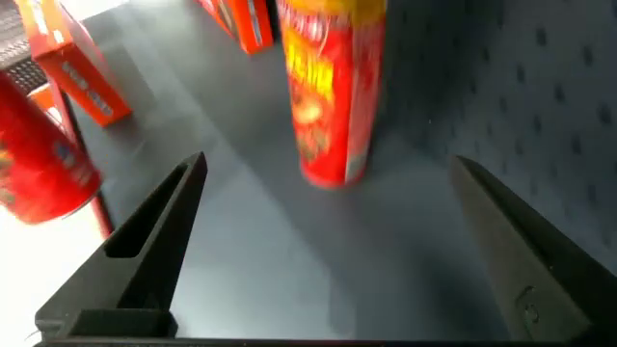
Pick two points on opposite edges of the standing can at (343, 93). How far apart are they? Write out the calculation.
True span ≈ 6.9 cm
Opposite edges: (290, 93), (380, 93)
Apparent span = 380 - 290 = 90 px
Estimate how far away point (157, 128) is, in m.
0.39
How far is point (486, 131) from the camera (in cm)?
24.8
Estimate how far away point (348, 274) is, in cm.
26.7
